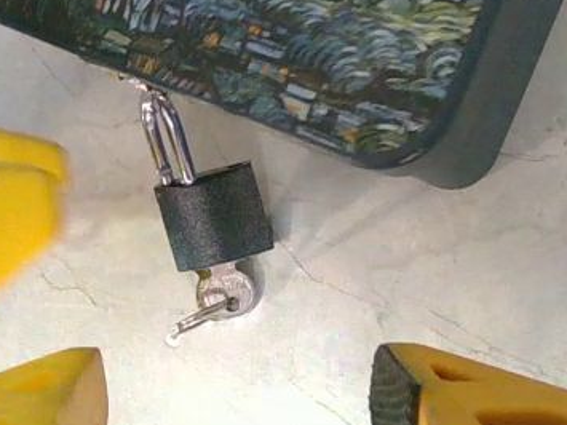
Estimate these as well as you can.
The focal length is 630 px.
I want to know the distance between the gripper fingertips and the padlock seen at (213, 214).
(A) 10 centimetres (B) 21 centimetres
(A)
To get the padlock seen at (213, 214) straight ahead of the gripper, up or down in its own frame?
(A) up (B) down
(B)
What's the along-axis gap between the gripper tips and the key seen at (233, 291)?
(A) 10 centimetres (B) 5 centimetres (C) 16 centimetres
(A)
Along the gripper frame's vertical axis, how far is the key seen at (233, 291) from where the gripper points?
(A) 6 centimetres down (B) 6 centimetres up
(A)
